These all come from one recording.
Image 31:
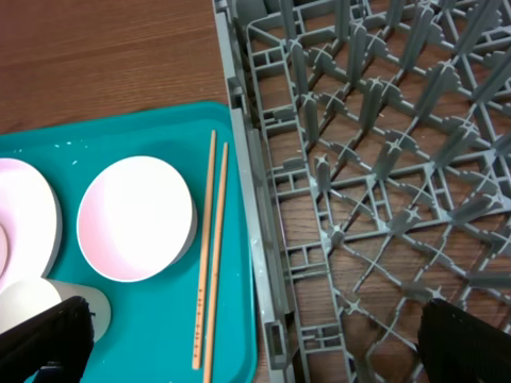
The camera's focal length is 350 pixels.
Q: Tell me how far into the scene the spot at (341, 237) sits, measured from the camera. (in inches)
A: 11.8 inches.
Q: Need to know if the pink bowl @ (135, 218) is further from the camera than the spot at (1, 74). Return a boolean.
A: False
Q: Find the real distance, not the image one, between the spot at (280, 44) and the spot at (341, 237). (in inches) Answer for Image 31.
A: 8.6 inches.
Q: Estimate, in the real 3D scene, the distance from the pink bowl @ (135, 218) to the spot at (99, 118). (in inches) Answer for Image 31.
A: 5.4 inches.
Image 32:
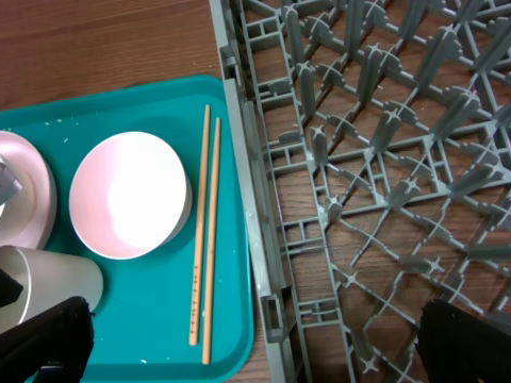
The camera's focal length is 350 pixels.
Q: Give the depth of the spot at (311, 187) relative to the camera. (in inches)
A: 13.1 inches.
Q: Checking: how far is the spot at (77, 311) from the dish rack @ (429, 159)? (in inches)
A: 11.7 inches.
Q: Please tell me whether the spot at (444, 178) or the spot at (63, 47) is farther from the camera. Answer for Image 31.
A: The spot at (63, 47).
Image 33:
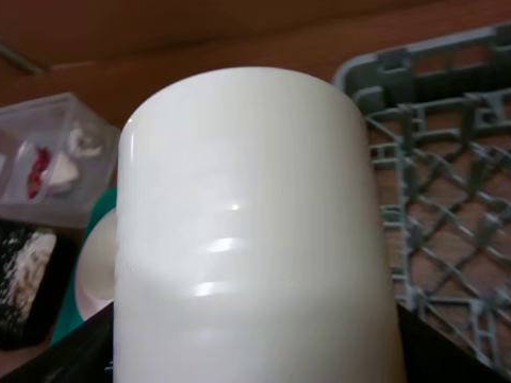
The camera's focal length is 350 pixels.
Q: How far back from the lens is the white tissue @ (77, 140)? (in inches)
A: 21.1 inches.
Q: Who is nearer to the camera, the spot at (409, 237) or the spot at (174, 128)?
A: The spot at (174, 128).
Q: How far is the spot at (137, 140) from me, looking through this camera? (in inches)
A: 3.4 inches.
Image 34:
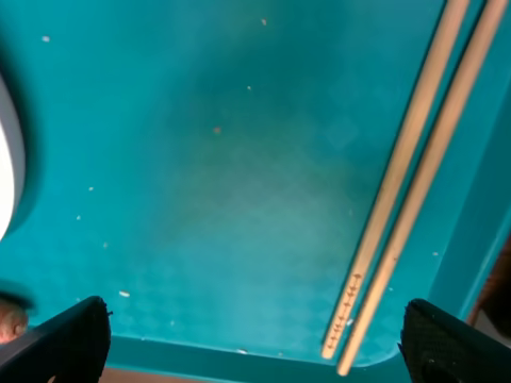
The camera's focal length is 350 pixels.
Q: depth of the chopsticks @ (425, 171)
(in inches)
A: 5.8 inches.
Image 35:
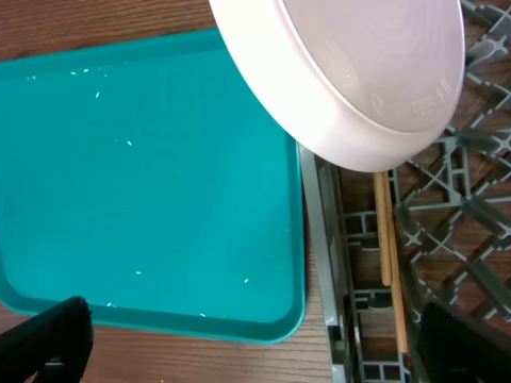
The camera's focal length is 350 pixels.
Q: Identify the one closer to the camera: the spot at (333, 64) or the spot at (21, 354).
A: The spot at (21, 354).
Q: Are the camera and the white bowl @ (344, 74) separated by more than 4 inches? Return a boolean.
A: True
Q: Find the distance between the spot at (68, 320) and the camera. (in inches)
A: 3.3 inches.
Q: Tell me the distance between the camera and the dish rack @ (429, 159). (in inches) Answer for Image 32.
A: 11.9 inches.
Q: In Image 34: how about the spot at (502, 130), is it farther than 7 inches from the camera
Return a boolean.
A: False
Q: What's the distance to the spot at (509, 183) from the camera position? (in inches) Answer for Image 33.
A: 12.9 inches.
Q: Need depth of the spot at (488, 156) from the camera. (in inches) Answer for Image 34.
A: 5.6 inches.
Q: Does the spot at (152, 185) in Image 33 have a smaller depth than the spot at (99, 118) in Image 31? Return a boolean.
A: True
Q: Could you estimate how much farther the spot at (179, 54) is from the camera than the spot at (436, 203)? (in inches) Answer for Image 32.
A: 3.8 inches.
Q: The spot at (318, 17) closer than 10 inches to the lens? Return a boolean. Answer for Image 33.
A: False
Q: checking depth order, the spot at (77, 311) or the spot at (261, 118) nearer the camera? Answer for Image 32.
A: The spot at (77, 311).
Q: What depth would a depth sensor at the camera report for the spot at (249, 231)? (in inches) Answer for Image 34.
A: 7.0 inches.
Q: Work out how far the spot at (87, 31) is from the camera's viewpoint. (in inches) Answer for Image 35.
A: 13.9 inches.
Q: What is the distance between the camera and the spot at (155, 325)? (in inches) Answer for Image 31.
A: 13.6 inches.
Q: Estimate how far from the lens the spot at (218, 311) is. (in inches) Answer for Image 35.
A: 14.5 inches.
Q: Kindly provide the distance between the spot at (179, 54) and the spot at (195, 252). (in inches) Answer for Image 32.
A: 8.9 inches.
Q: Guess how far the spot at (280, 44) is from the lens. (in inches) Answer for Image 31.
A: 14.7 inches.
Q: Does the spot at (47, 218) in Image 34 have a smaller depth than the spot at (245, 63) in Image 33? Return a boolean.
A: True
